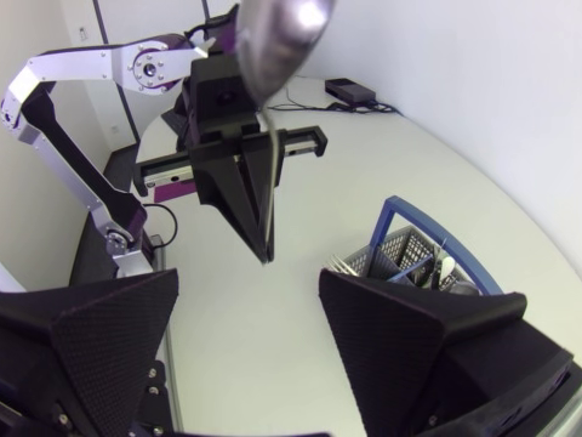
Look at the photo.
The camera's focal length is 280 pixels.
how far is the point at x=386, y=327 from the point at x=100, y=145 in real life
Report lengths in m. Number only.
2.965

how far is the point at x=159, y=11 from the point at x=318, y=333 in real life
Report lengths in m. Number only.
2.732

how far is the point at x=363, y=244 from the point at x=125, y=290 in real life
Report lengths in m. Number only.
0.504

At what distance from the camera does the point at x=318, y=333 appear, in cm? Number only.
40.2

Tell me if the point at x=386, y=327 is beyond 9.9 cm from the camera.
No

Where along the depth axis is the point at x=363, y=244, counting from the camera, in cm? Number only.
52.8

